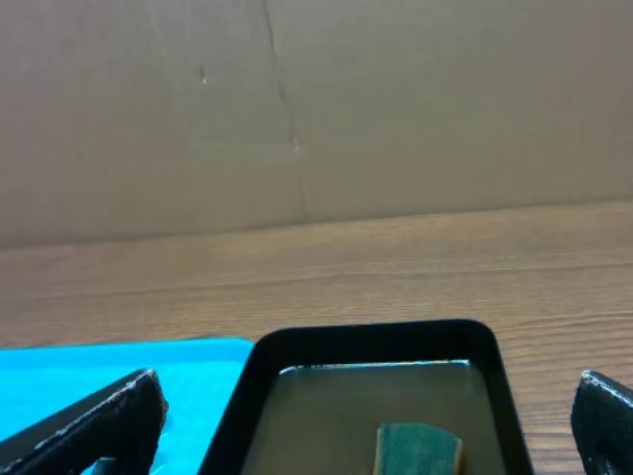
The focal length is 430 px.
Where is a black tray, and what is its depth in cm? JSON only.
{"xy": [335, 380], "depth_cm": 34.4}
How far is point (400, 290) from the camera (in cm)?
46.0
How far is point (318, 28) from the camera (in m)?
0.528
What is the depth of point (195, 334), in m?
0.433
